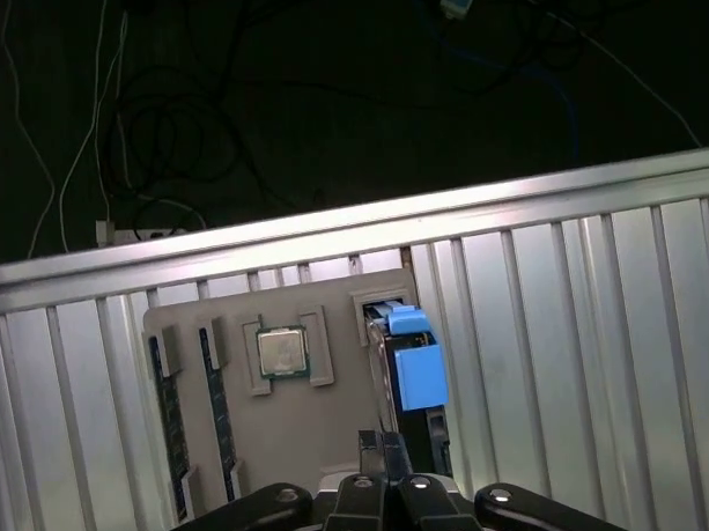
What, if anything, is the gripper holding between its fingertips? Nothing visible
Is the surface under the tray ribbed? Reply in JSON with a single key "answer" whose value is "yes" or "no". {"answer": "yes"}
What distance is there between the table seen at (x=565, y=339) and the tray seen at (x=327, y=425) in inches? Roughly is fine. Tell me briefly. Roughly 8 inches in a straight line.
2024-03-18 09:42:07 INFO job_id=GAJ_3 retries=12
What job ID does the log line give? GAJ_3
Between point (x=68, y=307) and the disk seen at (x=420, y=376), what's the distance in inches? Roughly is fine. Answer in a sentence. I get 12 inches.
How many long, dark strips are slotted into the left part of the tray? There are two long, dark strips.
